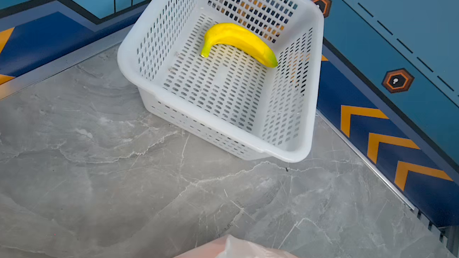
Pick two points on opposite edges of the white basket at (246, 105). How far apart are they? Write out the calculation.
True size ~ 26.7 cm
Edge pixels: (149, 3), (315, 109)
Apparent size = sqrt((315 - 149)**2 + (109 - 3)**2) = 197 px
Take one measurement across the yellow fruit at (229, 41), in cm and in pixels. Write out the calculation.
True size ~ 13.1 cm
Edge pixels: (204, 38), (269, 48)
Apparent size = sqrt((269 - 204)**2 + (48 - 38)**2) = 66 px
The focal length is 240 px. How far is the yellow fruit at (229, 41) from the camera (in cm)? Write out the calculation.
Distance from the camera = focal length * true size / apparent size = 240 * 13.1 / 66 = 47.6 cm
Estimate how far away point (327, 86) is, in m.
0.537
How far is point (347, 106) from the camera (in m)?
0.531
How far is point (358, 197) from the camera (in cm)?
44.6
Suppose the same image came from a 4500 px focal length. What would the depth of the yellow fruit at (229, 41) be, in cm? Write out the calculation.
Distance from the camera = focal length * true size / apparent size = 4500 * 13.1 / 66 = 893.2 cm
